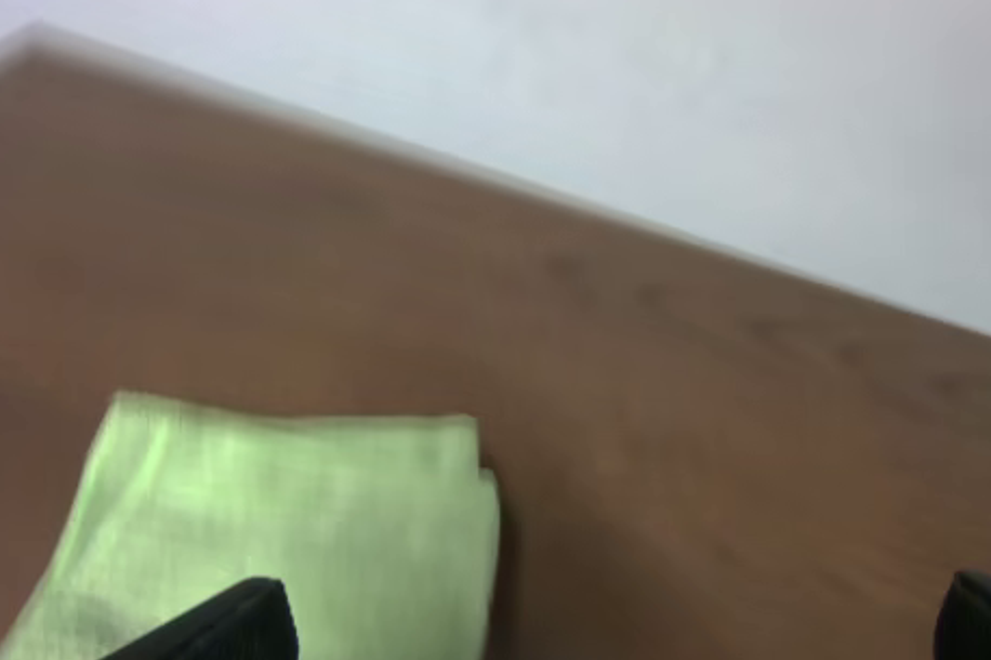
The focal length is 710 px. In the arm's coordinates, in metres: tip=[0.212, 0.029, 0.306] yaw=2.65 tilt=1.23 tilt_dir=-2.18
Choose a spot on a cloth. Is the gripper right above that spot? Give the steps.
Cloth: pixel (340, 507)
Going straight down, the gripper lands: below the picture
Offset right in the picture ≈ -0.056 m
Offset up in the picture ≈ 0.125 m
Picture right, in the arm's axes = (cos(yaw), sin(yaw)) = (cos(2.65), sin(2.65)) = (-0.882, 0.472)
Picture up, in the arm's axes = (-sin(yaw), cos(yaw)) = (-0.472, -0.882)
Move = offset right × picture right + offset up × picture up = -0.056 × (-0.882, 0.472) + 0.125 × (-0.472, -0.882) = (-0.010, -0.137) m
Target = tip + move = (0.212, 0.029) + (-0.010, -0.137) = (0.202, -0.108) m
Distance to move = √((-0.010)² + (-0.137)²) = 0.137 m
Lined up (within 0.02 m)? 0.137 ≥ 0.02, so no
